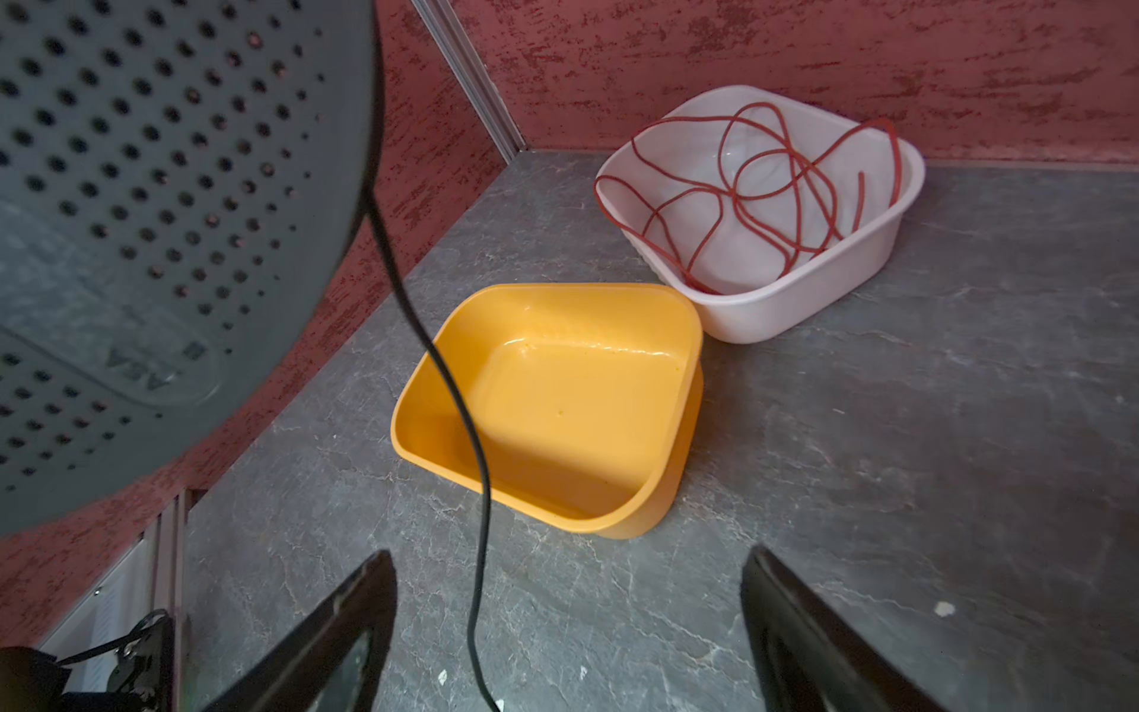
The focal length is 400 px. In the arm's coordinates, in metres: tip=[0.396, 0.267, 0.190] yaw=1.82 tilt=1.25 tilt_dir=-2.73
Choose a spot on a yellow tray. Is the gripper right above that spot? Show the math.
Yellow tray: pixel (575, 362)
Spot straight below the gripper: (709, 663)
Gap right in the image ≈ -0.063 m
Gap up in the image ≈ 0.208 m
Image right, in the arm's axes = (cos(yaw), sin(yaw)) = (cos(1.82), sin(1.82)) = (-0.247, 0.969)
Image up, in the arm's axes = (-sin(yaw), cos(yaw)) = (-0.969, -0.247)
Move = gap right · image right + gap up · image up = -0.063 · (-0.247, 0.969) + 0.208 · (-0.969, -0.247) = (-0.186, -0.112) m
Goal = tip + move = (0.396, 0.267) + (-0.186, -0.112) = (0.210, 0.155) m
Distance to move = √((-0.186)² + (-0.112)²) = 0.217 m
Lined up (within 0.02 m)? 0.217 ≥ 0.02, so no
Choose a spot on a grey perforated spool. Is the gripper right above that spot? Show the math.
Grey perforated spool: pixel (187, 117)
Spot straight below the gripper: (709, 663)
Gap right in the image ≈ -0.041 m
Gap up in the image ≈ 0.069 m
Image right, in the arm's axes = (cos(yaw), sin(yaw)) = (cos(1.82), sin(1.82)) = (-0.247, 0.969)
Image up, in the arm's axes = (-sin(yaw), cos(yaw)) = (-0.969, -0.247)
Move = gap right · image right + gap up · image up = -0.041 · (-0.247, 0.969) + 0.069 · (-0.969, -0.247) = (-0.057, -0.057) m
Goal = tip + move = (0.396, 0.267) + (-0.057, -0.057) = (0.339, 0.210) m
Distance to move = √((-0.057)² + (-0.057)²) = 0.081 m
Lined up (within 0.02 m)? 0.081 ≥ 0.02, so no
